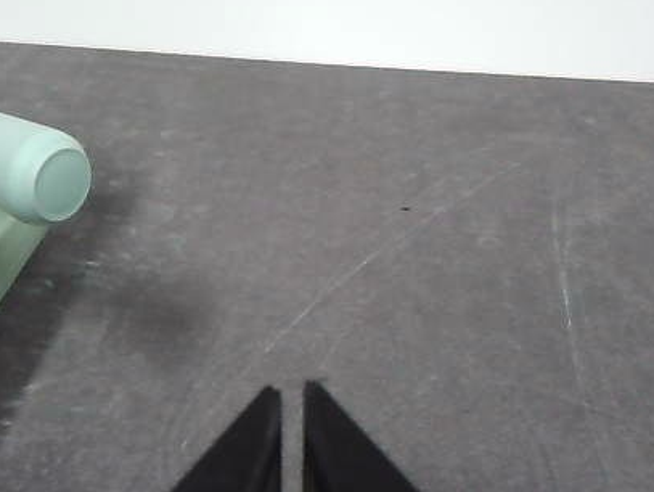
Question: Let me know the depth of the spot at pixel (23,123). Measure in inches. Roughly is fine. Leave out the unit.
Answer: 9

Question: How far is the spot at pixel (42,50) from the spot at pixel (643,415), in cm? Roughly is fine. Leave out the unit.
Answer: 61

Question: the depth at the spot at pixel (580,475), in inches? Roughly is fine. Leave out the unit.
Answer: 11

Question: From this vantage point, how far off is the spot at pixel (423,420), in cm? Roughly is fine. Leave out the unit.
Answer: 31

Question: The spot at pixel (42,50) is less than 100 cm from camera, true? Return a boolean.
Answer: true

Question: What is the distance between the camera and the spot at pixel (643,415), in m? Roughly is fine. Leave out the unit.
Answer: 0.32

